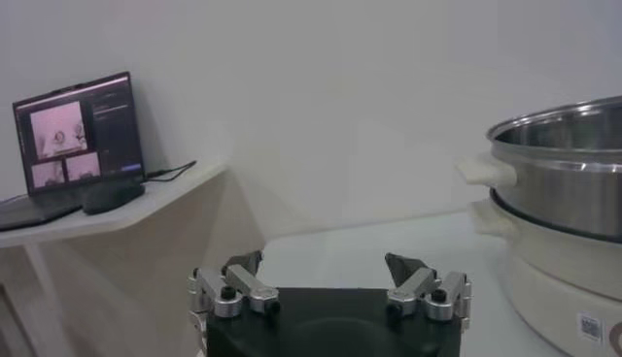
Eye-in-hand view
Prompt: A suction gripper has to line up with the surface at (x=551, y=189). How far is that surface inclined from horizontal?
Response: approx. 88 degrees

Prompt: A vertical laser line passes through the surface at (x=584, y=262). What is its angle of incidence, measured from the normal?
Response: approx. 85 degrees

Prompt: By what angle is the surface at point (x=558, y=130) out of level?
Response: approx. 73 degrees

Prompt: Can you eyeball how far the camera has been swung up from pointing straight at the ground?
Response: approx. 75 degrees

